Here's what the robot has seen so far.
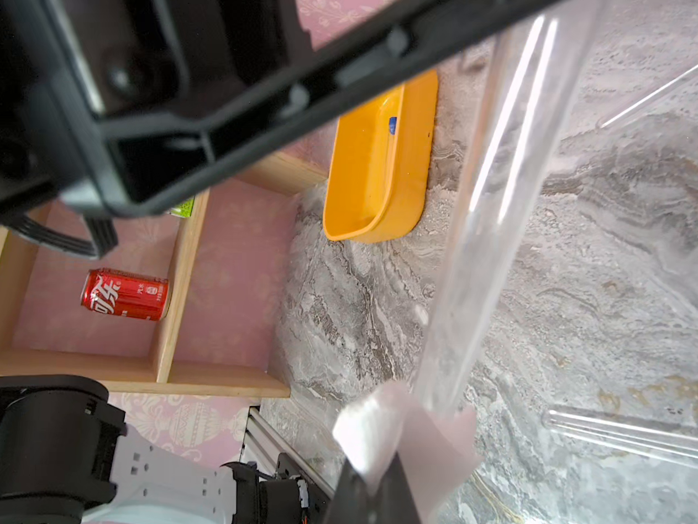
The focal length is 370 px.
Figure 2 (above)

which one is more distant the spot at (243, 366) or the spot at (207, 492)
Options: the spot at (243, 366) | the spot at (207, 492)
the spot at (243, 366)

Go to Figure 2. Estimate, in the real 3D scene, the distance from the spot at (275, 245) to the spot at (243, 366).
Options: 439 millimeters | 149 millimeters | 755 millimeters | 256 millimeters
256 millimeters

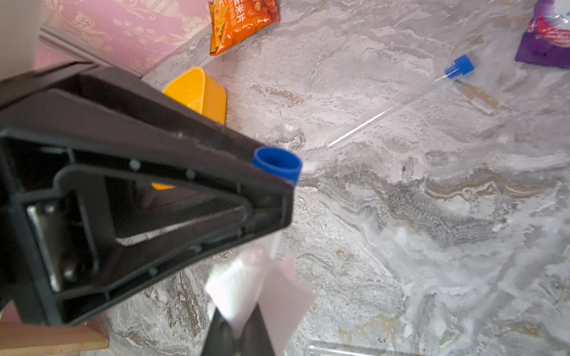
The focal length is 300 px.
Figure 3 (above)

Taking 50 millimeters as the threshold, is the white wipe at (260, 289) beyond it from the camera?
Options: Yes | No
Yes

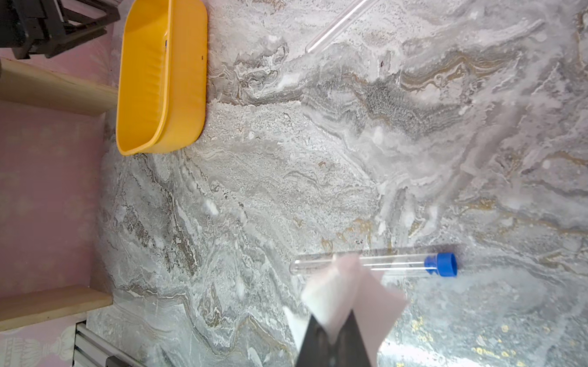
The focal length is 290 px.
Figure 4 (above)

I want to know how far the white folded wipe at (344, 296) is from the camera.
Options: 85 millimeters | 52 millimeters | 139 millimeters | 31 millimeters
85 millimeters

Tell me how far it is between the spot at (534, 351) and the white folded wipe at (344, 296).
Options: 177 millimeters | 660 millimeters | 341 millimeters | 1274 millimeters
177 millimeters

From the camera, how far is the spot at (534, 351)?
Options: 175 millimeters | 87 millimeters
175 millimeters

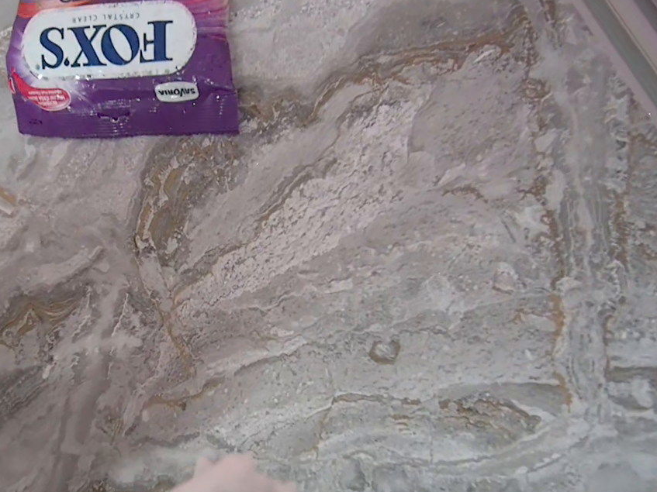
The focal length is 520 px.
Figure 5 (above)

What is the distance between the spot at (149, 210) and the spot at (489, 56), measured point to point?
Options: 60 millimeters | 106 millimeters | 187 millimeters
187 millimeters

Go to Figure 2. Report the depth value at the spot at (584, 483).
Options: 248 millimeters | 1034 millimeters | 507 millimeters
248 millimeters

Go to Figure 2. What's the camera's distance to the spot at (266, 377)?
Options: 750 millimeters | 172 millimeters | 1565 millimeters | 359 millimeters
750 millimeters

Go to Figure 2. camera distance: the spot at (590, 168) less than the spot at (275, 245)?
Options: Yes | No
Yes

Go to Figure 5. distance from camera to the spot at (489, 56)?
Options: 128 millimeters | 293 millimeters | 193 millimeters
293 millimeters

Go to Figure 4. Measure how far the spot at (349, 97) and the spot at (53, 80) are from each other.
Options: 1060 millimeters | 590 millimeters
590 millimeters

